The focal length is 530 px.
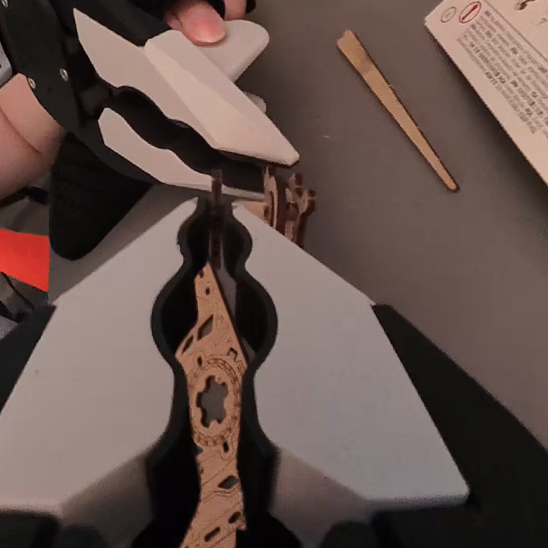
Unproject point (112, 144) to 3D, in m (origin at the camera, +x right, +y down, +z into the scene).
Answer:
(-0.077, -0.059, 0.232)

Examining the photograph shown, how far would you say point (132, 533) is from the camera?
0.073m

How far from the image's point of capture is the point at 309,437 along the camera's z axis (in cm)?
7.4

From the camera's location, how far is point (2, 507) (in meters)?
0.062

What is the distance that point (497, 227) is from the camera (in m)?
0.179

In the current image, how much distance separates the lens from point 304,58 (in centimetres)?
26.7

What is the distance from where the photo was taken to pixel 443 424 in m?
0.077

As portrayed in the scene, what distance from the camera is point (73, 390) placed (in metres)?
0.077

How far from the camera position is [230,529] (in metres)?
0.223

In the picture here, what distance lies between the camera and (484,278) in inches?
6.99
